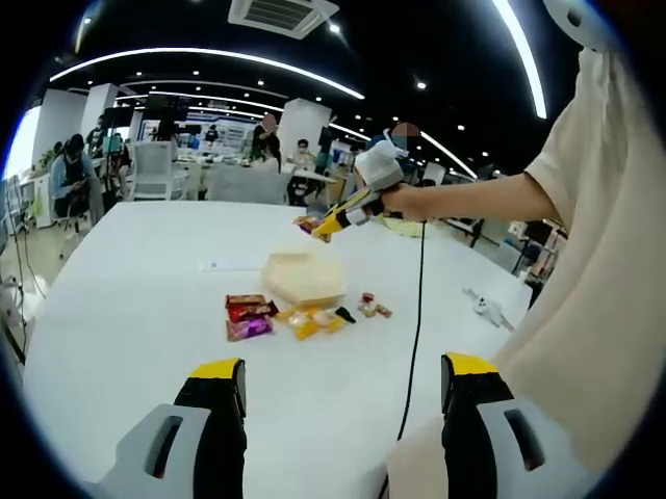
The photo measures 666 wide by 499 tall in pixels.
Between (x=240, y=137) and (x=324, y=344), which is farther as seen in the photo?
(x=240, y=137)

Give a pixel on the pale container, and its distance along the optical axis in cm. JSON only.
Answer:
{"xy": [302, 278], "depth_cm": 54.9}

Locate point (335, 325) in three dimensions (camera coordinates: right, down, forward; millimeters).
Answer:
(-7, 138, 419)

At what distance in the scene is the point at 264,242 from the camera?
67.9 cm

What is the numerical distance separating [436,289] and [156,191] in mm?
1869

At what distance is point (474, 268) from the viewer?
3.667 feet

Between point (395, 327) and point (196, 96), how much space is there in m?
7.04

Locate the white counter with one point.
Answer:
(134,312)

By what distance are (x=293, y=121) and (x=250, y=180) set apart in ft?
16.06

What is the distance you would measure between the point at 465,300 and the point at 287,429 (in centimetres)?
72.1

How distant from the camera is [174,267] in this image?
419 millimetres

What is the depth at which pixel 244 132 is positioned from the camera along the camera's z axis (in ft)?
15.97

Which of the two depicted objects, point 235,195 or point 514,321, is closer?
point 514,321

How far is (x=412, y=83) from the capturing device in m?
2.91

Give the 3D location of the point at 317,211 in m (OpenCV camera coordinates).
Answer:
(-0.098, -0.206, 1.008)

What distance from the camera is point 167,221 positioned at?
601mm

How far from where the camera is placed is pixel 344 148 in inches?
207.74

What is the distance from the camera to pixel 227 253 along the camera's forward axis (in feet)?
1.82
